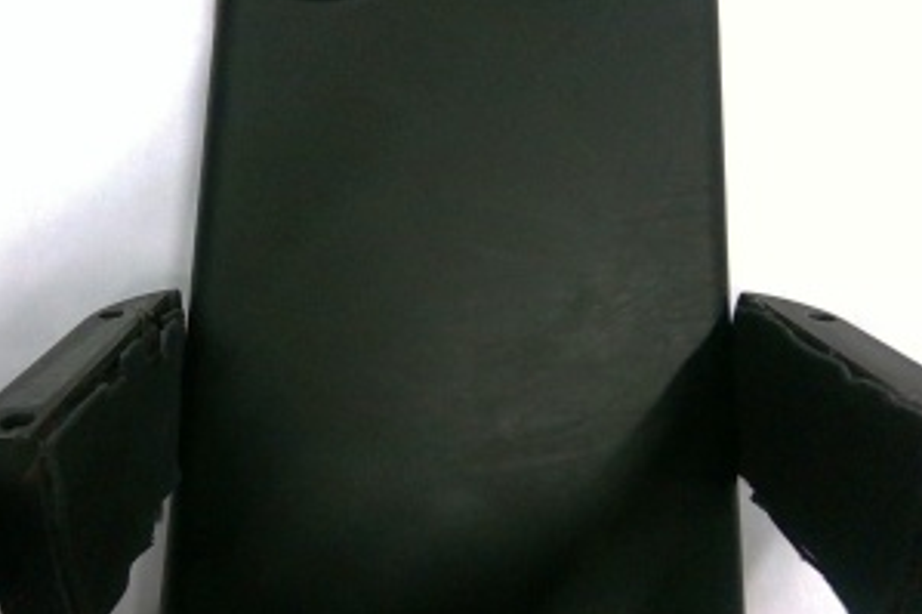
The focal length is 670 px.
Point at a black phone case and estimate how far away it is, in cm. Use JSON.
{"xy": [457, 498], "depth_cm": 9.2}
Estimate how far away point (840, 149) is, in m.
0.13
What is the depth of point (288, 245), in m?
0.10
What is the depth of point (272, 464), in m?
0.09
